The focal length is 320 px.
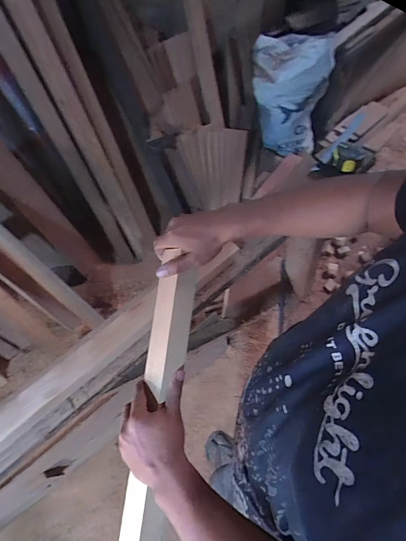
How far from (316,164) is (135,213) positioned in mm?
839

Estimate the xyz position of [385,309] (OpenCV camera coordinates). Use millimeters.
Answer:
(148, 32, 259)

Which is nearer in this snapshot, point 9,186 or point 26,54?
point 26,54

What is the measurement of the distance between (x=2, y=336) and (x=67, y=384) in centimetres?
68.2

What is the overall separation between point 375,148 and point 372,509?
6.064 feet

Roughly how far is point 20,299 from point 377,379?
1.186 metres

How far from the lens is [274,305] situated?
131.7 centimetres

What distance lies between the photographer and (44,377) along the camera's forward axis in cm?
65.5

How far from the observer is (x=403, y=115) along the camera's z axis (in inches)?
64.86

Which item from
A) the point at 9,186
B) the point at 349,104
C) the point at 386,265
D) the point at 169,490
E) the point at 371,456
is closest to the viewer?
the point at 371,456

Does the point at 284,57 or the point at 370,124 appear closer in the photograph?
the point at 284,57

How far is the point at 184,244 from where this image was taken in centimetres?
51.8

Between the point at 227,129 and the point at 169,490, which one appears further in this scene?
the point at 227,129

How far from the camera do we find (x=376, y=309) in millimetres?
269

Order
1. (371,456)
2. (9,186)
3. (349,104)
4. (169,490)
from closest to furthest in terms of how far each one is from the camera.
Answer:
(371,456)
(169,490)
(9,186)
(349,104)

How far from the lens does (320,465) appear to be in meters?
0.229

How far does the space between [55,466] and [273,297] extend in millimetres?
972

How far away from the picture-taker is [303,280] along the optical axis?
131.3 cm

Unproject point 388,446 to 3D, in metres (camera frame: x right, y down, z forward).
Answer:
(0.111, 0.105, 0.191)

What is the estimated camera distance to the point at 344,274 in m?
1.446

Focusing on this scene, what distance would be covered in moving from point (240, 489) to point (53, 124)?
3.753ft

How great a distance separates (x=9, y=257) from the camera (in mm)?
1001

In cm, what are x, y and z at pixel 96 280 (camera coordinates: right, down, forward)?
(-44.5, 4.2, 133.5)
